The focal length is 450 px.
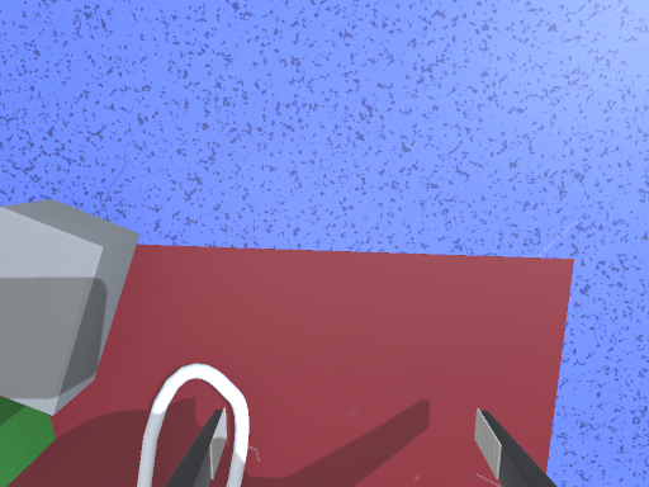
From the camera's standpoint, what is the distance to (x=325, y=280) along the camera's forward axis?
0.16m

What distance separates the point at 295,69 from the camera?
5.96 inches

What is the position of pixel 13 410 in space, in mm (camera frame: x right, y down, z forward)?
(-115, 62, 167)

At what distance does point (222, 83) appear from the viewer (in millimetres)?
154

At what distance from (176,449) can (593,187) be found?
0.18m

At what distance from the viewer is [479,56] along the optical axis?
148 mm

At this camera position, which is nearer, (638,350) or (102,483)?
(638,350)

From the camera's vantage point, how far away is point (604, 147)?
0.15m

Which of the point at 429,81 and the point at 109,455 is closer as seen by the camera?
the point at 429,81

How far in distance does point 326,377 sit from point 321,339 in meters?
0.01

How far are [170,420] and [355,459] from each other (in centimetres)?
7.5

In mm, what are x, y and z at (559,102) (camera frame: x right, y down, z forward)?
(77, -47, 149)

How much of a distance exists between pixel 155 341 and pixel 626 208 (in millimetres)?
176

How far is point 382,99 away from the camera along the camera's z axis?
152 mm

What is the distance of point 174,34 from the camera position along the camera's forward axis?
15.1 centimetres

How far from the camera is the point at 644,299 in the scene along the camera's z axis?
16.0 cm

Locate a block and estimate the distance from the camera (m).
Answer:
(56, 298), 0.142 m
